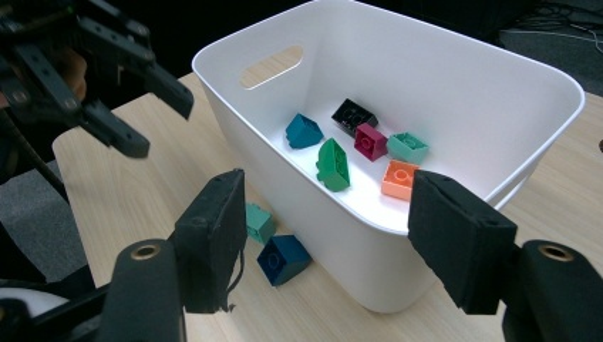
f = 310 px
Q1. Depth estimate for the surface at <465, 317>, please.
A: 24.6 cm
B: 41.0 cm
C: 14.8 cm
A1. A

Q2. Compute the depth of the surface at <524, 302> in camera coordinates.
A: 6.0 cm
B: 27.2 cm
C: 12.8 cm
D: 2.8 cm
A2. A

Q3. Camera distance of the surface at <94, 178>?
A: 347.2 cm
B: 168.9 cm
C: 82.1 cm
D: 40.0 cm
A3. D

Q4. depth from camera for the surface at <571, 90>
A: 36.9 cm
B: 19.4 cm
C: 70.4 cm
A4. B

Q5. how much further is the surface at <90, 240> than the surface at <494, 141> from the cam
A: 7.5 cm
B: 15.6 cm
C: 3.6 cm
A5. A

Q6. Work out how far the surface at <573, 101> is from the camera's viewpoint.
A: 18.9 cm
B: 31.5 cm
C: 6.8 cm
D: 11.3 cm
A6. A

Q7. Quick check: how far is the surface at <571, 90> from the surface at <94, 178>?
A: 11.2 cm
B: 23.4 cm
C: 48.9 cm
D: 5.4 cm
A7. C

